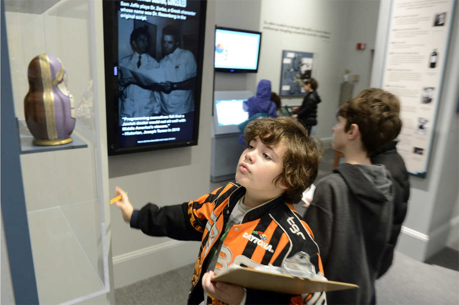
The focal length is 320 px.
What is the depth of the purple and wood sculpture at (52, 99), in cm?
95.3
